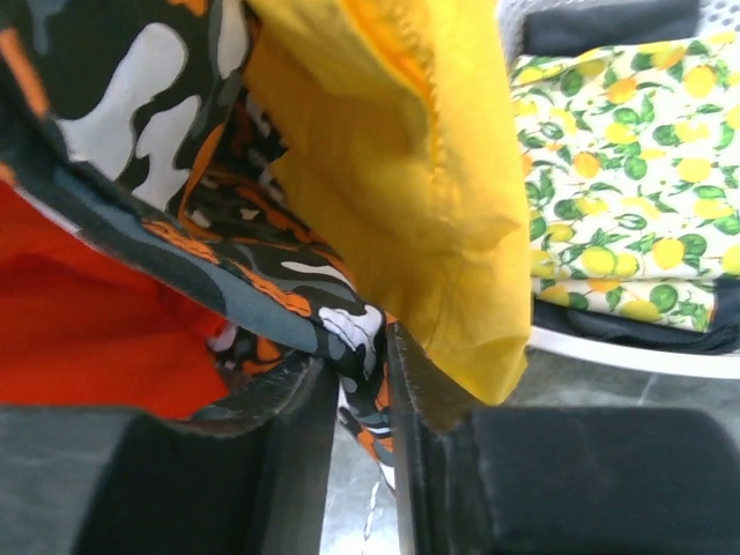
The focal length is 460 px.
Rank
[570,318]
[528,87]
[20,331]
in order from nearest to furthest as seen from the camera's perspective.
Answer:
[20,331]
[570,318]
[528,87]

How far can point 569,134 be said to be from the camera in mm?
378

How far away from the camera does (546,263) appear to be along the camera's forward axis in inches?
13.21

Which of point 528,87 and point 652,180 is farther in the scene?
point 528,87

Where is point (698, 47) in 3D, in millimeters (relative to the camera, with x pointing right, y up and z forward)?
(246, 174, 345)

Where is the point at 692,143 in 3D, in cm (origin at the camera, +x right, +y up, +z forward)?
(24.8, 10.4, 35.5)

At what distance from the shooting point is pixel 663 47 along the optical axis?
348mm

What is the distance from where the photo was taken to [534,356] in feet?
1.190

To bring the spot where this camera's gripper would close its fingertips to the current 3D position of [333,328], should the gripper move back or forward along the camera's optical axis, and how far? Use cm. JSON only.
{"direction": "back", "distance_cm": 3.0}

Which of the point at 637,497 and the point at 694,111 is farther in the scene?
the point at 694,111

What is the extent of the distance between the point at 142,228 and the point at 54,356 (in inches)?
7.90

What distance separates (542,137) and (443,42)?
28.7 centimetres

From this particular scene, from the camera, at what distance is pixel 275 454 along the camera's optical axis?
2.90 inches

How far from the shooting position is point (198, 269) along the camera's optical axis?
0.100m

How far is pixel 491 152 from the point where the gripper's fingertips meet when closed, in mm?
74

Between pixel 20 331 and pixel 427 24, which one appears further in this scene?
pixel 20 331

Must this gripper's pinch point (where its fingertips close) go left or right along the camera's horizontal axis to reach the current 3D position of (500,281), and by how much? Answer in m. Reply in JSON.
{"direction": "right", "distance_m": 0.062}

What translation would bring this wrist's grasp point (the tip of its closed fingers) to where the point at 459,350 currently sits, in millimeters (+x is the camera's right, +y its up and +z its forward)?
(55, -28, 132)

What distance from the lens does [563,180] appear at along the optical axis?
361 millimetres

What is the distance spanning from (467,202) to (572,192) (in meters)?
0.223

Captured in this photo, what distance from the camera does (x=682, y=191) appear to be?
0.341m

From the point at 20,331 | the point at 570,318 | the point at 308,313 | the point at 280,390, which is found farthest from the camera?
the point at 570,318

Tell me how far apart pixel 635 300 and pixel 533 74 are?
0.696 feet

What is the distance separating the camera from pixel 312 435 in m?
0.103

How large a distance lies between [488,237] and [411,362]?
0.097m

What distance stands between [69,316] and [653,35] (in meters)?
0.490

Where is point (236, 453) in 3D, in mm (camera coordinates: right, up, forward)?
(-18, -23, 58)
